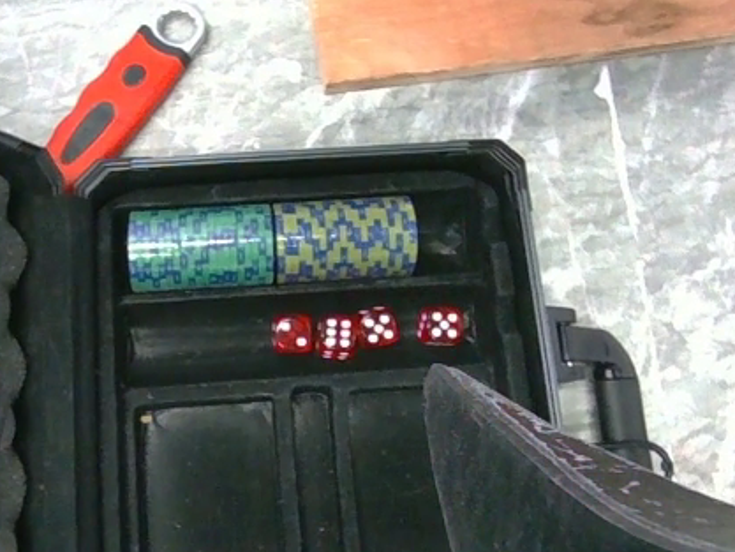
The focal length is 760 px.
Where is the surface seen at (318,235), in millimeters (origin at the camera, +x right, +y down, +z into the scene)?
(-24, -19, 361)

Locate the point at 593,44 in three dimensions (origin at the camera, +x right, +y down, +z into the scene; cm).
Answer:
(12.3, -12.9, 45.2)

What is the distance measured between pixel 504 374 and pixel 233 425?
134 mm

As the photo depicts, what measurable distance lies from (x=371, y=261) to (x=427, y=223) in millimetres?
42

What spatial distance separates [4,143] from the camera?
0.302m

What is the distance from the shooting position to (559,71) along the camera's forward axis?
458 mm

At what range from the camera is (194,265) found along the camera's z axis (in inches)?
13.80

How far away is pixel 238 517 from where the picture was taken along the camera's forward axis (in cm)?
36.0

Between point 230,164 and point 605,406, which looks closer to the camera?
point 230,164

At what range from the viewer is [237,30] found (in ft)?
1.408

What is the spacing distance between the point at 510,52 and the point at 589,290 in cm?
13.8

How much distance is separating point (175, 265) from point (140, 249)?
0.018m

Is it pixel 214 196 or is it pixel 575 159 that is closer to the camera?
pixel 214 196

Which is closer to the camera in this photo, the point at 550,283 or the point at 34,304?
the point at 34,304

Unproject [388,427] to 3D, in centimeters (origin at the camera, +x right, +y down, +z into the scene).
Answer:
(0.9, 7.5, 38.3)

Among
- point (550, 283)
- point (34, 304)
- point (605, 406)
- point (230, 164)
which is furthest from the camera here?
point (550, 283)

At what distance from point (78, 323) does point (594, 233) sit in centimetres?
27.7

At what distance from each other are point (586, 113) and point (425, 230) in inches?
5.15

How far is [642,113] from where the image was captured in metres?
0.460

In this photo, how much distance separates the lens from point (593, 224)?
1.438 feet

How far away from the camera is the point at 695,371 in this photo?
42.8 cm

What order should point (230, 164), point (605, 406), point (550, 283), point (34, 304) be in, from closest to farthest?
point (34, 304)
point (230, 164)
point (605, 406)
point (550, 283)

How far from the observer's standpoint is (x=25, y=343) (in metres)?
0.318
